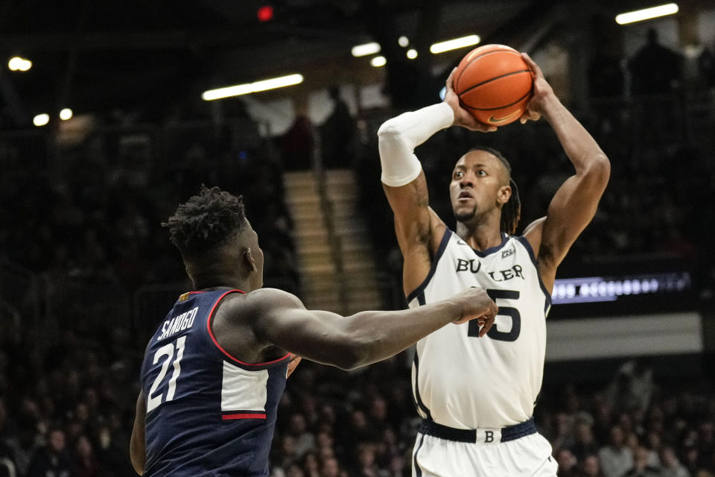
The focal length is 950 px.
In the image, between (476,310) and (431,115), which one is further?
(431,115)

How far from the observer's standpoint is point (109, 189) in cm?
1503

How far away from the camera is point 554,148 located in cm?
1518

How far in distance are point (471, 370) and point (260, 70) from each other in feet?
56.8

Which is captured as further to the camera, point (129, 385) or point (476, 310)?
point (129, 385)

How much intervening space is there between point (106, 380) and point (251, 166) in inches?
198

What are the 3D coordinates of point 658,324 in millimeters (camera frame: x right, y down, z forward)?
(4387, 1256, 13883)

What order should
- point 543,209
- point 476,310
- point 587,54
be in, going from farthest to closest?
point 587,54 → point 543,209 → point 476,310

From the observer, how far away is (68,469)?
32.7 feet

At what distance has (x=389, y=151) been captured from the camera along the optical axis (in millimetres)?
4270

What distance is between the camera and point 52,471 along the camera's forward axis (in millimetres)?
9883

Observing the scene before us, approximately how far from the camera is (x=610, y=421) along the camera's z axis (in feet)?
38.5

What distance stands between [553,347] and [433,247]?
1006cm

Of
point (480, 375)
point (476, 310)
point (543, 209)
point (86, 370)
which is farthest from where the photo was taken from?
point (543, 209)

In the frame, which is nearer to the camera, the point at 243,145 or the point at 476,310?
the point at 476,310

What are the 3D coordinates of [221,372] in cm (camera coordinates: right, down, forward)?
(-43, 42, 297)

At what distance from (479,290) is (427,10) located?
13573 mm

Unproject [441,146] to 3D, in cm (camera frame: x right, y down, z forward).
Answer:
(137, -150, 1550)

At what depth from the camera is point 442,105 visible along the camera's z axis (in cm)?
453

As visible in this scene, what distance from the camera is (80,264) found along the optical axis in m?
13.9

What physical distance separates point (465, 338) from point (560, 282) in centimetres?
982

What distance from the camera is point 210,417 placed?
296cm

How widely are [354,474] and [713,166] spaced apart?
7.89m
